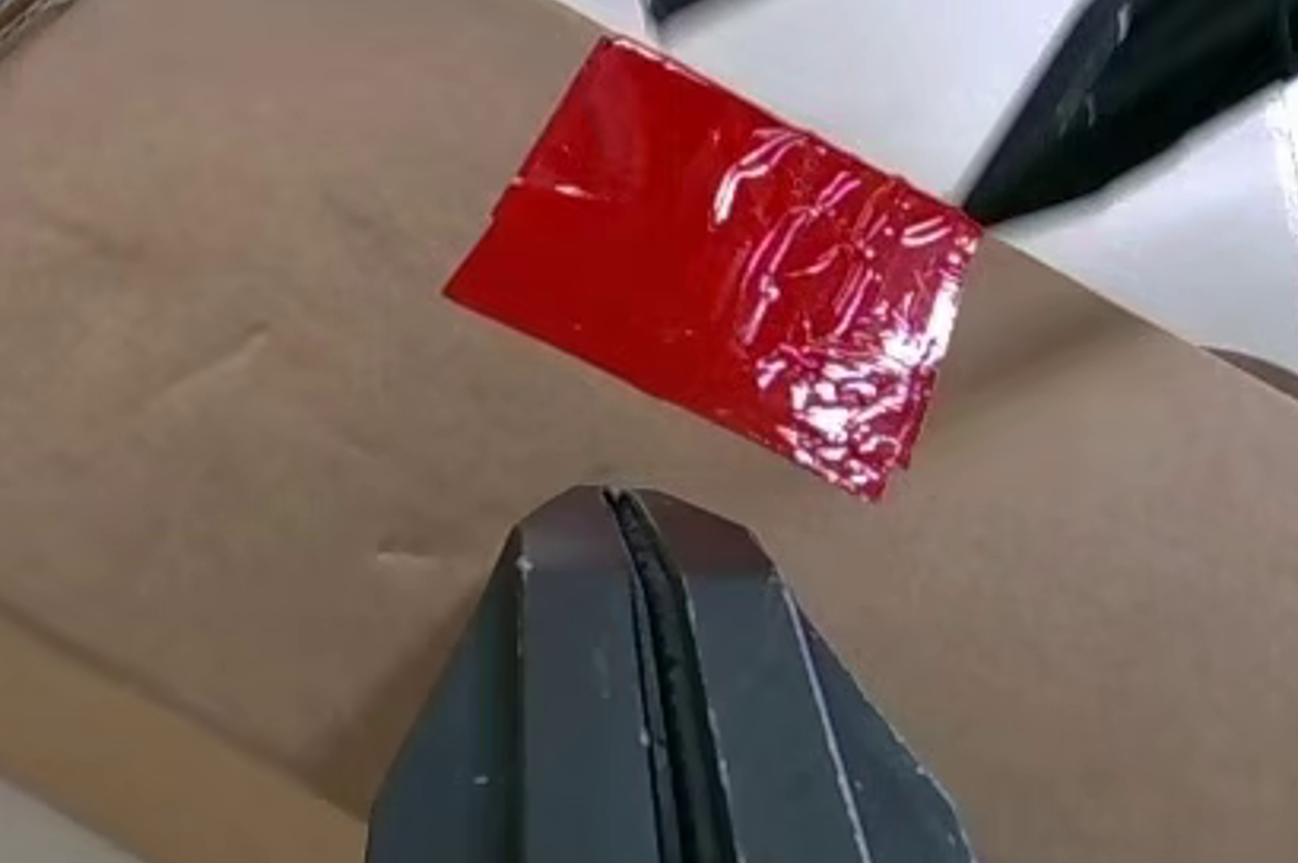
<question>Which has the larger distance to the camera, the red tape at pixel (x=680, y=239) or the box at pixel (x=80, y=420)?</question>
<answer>the red tape</answer>
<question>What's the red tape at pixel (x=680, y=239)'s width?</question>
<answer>about 46mm</answer>
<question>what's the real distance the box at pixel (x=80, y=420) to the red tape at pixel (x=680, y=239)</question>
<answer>about 59mm</answer>
